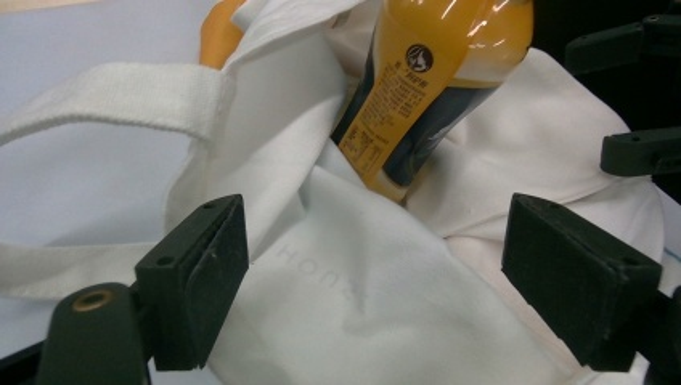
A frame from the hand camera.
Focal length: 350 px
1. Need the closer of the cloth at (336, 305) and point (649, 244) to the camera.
The cloth at (336, 305).
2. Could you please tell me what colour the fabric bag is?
White
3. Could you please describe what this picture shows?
A robot gripper's dark jaws are poised over a white fabric bag with a strap, with a yellow and dark bottle resting on it.
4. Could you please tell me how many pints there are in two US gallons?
There are 16 US pints in two US gallons.
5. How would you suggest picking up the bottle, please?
Grip it gently around its sides
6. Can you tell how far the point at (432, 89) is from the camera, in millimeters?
133 mm.
